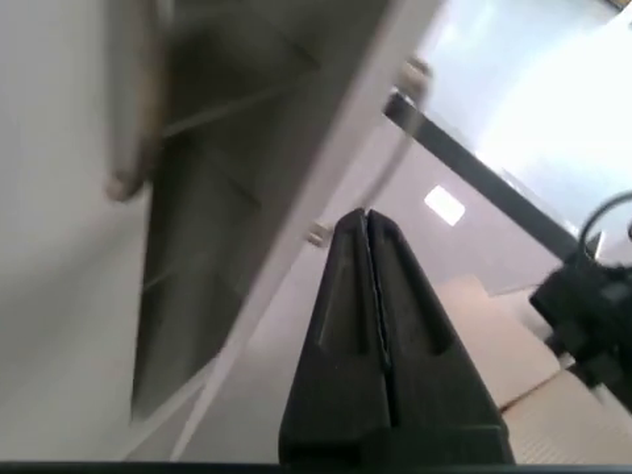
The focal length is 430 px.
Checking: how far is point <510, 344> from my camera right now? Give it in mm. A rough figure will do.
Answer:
245
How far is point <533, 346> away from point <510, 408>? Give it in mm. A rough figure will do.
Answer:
43
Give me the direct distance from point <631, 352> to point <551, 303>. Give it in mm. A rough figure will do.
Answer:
55
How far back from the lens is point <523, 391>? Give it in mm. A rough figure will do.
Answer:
228
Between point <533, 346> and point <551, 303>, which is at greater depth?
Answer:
point <551, 303>
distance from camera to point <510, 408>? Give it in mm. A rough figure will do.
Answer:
222
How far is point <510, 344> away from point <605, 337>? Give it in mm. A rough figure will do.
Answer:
68
